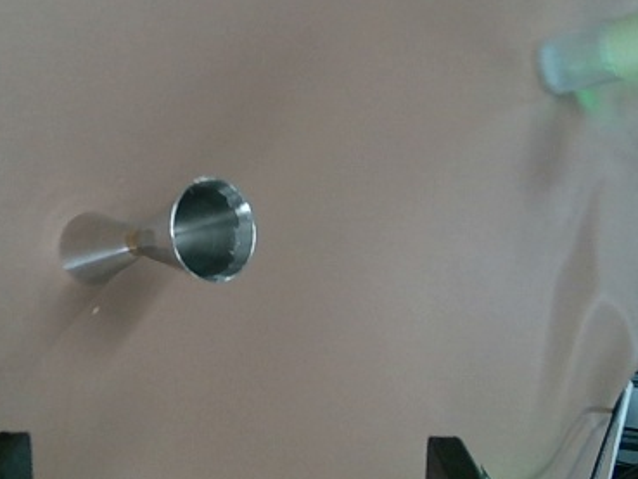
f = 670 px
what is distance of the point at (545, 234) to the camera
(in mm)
That's 798 millimeters.

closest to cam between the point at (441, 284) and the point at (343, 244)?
The point at (343, 244), by the look of it.

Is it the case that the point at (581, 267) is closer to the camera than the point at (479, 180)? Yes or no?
no

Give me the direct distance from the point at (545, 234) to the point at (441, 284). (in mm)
Estimated: 229 millimeters.

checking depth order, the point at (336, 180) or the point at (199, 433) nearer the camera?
The point at (199, 433) is closer to the camera.

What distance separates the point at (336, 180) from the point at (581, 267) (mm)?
Around 459 millimeters.

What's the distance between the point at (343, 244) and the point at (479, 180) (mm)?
About 229 millimeters, straight-line.

